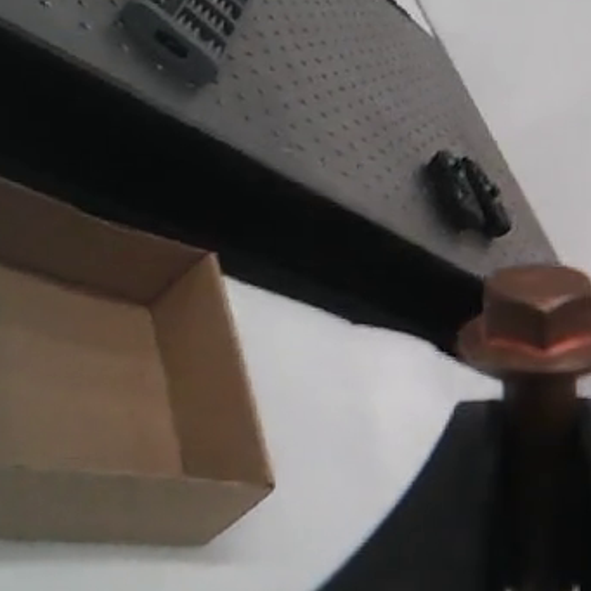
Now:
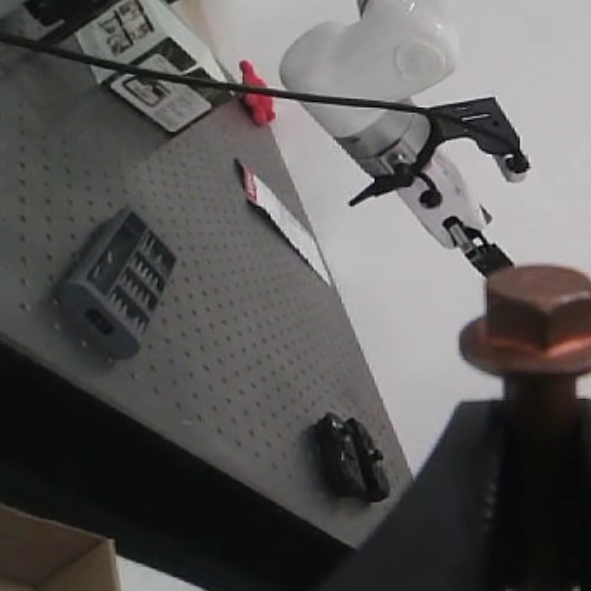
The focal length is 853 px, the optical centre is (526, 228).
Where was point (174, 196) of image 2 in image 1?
out of view
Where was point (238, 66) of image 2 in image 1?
out of view
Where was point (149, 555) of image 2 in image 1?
[273, 282]
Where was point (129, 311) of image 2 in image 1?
[201, 33]
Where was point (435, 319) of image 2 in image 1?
[545, 58]
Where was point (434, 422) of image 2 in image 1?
[553, 162]
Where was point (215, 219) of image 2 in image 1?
out of view
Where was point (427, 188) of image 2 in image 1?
out of view
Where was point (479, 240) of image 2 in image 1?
out of view
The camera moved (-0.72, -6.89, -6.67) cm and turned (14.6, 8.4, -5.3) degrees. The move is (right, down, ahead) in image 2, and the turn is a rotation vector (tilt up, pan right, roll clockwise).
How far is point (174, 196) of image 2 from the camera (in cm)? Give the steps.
In image 1: out of view, so can't triangulate
Estimated depth ≈ 93.4 cm
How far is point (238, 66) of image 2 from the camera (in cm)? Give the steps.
In image 1: out of view, so can't triangulate
Estimated depth ≈ 163.5 cm
